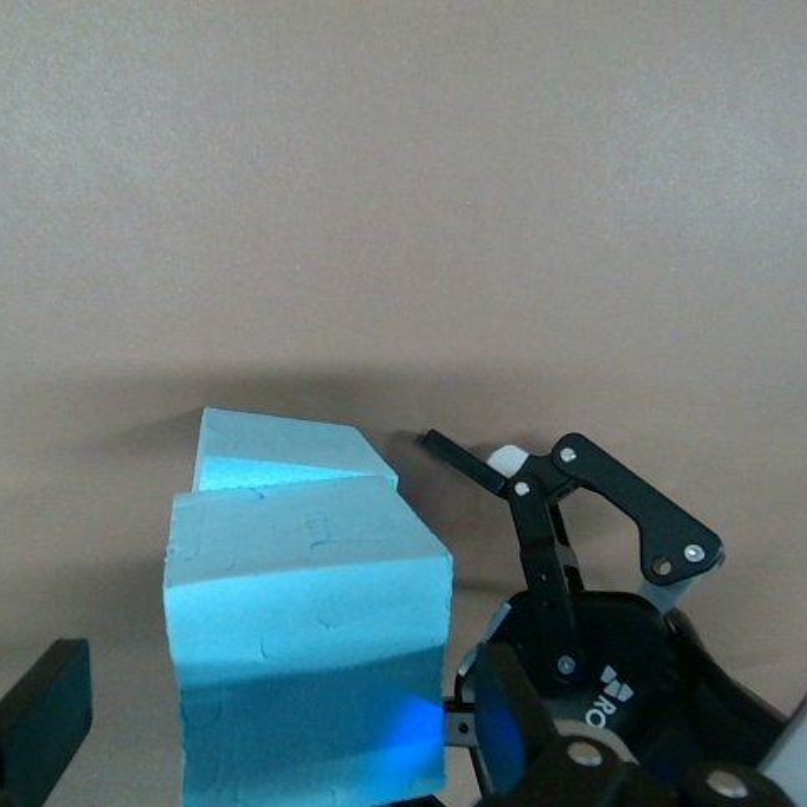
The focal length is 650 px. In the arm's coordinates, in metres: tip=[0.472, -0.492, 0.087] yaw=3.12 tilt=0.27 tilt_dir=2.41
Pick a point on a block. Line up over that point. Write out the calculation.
Block: at (247, 449)
Where the gripper would land: (285, 657)
Error right in the image ≈ -0.003 m
Error up in the image ≈ 0.040 m
Image right, in the arm's axes = (cos(yaw), sin(yaw)) = (cos(3.12), sin(3.12)) = (-1.000, 0.022)
Image up, in the arm's axes = (-sin(yaw), cos(yaw)) = (-0.022, -1.000)
Move = error right × image right + error up × image up = -0.003 × (-1.000, 0.022) + 0.040 × (-0.022, -1.000) = (0.002, -0.040) m
New position = tip + move = (0.472, -0.492) + (0.002, -0.040) = (0.474, -0.532) m
Length of the move = √(0.002² + (-0.040)²) = 0.040 m
Lined up already (within 0.02 m)? 0.040 ≥ 0.02, so no
